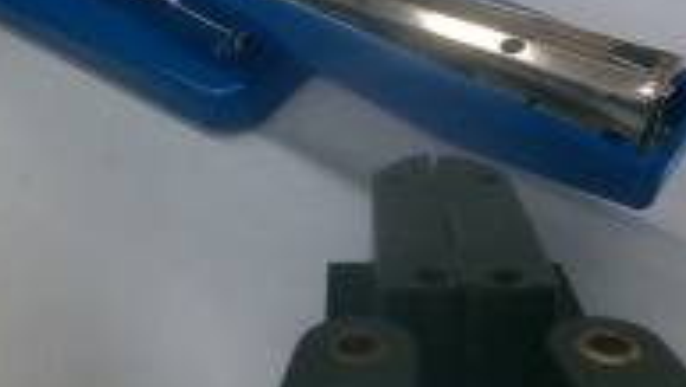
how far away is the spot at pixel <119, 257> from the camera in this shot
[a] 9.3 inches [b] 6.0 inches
b
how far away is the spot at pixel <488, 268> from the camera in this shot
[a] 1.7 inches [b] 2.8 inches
b
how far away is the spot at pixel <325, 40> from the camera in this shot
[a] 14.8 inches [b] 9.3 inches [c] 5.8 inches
c
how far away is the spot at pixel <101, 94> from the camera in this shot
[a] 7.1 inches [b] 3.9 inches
a
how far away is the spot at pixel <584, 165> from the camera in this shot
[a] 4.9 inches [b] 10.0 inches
a
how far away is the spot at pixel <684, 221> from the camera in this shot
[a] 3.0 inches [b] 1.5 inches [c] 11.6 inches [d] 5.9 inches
d
